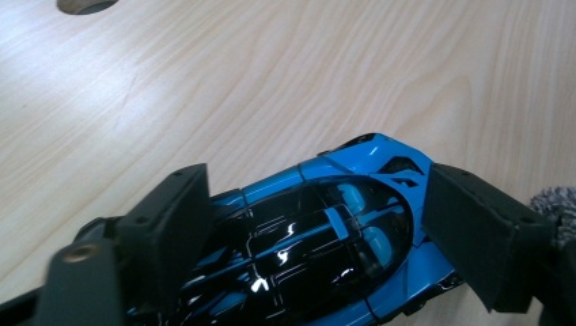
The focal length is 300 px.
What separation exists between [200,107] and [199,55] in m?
0.047

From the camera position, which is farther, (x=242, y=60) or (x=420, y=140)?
(x=242, y=60)

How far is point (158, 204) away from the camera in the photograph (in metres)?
0.071

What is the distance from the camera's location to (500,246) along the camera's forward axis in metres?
0.064

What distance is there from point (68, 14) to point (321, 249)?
0.261 m

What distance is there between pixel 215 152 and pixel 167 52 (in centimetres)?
9.1

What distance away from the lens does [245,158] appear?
153 millimetres

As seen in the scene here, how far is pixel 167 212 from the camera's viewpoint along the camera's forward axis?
7.0cm

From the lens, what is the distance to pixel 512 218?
64 mm

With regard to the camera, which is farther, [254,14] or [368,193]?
[254,14]

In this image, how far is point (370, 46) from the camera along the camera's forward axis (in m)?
0.198

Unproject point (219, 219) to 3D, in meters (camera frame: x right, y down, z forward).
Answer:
(-0.022, 0.018, 0.093)

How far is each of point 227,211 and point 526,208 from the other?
0.079m

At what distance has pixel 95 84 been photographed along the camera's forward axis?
7.13 inches

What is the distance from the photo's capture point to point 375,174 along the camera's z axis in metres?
0.102

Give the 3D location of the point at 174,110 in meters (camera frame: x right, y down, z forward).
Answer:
(-0.066, -0.030, 0.170)

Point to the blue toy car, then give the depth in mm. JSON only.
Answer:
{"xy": [326, 230], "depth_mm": 89}

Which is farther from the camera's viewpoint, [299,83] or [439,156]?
[299,83]
